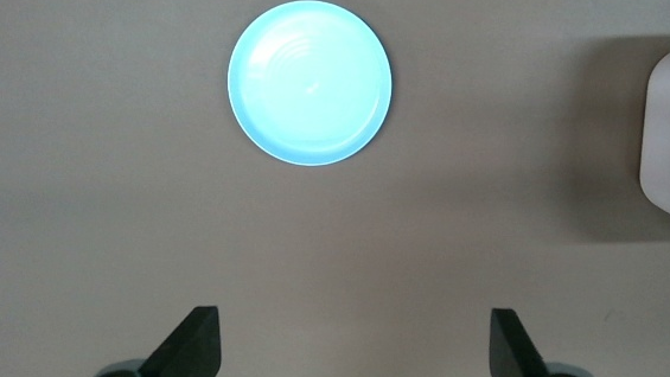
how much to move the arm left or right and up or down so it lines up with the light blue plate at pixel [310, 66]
The sideways and vertical offset from the gripper's axis to the light blue plate is 2.9 inches to the left and 5.4 inches up.
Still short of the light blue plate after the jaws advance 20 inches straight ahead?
No.
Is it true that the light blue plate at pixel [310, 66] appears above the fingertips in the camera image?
Yes.
